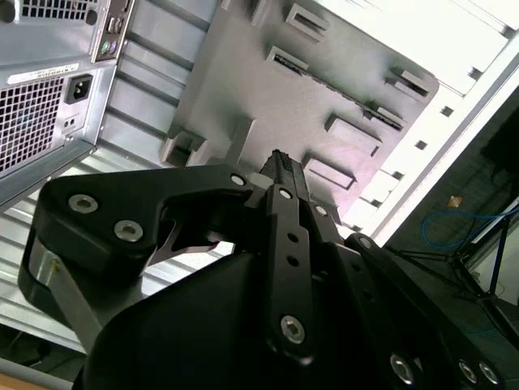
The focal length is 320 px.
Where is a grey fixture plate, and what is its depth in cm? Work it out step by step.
Position in the image: (237, 83)
Edge pixels: (197, 61), (397, 143)
Size in the image = sqrt((397 - 197)^2 + (143 - 61)^2) = 216 px
Real size ≈ 21.6 cm
Distance from the camera = focal length * real size / size in the image = 320 * 21.6 / 216 = 32.0 cm
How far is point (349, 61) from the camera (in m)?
0.297
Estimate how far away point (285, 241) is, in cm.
9.3
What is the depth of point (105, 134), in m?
0.350
